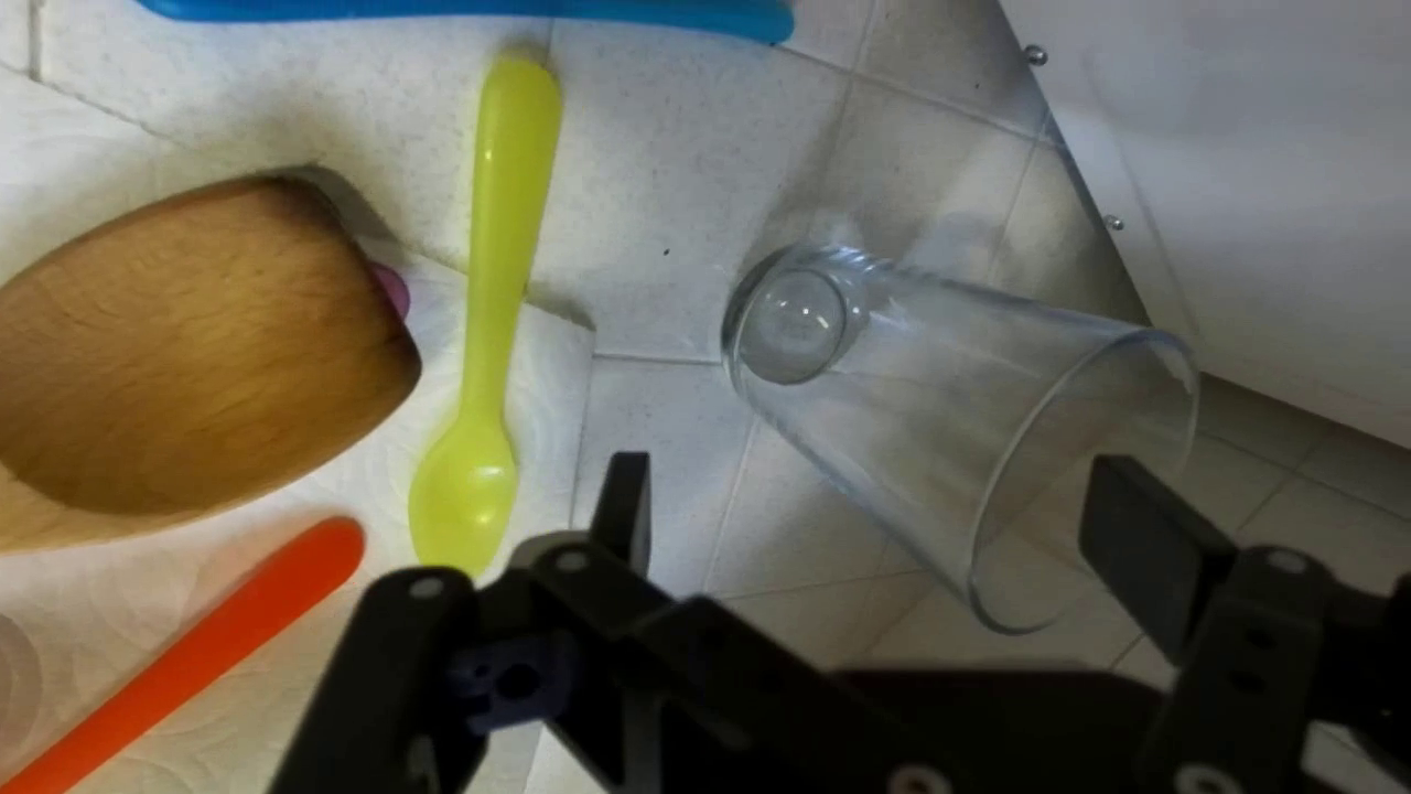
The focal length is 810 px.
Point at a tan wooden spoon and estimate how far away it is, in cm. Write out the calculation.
Location: (200, 353)
Opposite edges: (121, 218), (230, 509)
Size in the image = √((230 - 121)² + (509 - 218)²) = 311 px
Real size ≈ 6.9 cm
Depth = focal length · real size / size in the image = 810 · 6.9 / 311 = 18.0 cm
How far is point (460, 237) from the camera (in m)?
0.228
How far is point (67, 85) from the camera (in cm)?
17.2
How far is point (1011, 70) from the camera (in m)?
0.318
